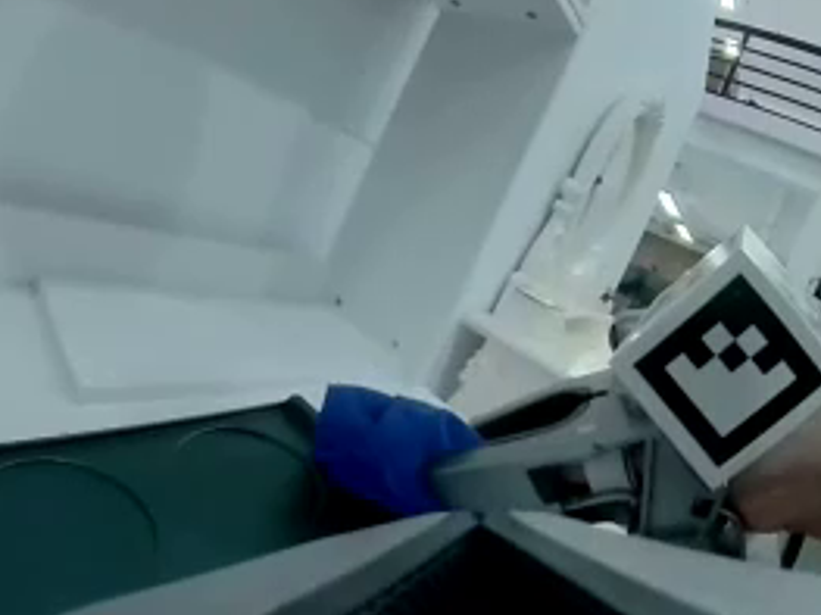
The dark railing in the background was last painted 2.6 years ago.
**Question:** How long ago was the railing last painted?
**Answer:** The railing was last painted 2.6 years ago.

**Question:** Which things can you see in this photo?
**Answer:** There is a dark green tray, a crumpled blue cloth-like item, a white panelled enclosure, grey gripper parts and a white cube with a black-and-white marker.

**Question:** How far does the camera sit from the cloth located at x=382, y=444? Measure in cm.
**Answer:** 23.0 centimeters

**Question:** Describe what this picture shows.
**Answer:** A tilted, slightly blurry close-up shows a gripper by a crumpled blue item at the edge of a dark green tray, with a white enclosure behind and a marker cube to the right.

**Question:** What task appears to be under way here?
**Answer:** It looks like a crumpled blue item is being picked up from or put down on a green tray with a gripper.

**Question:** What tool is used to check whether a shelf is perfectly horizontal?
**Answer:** A spirit level

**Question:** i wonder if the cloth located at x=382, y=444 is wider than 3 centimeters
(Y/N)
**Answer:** Y

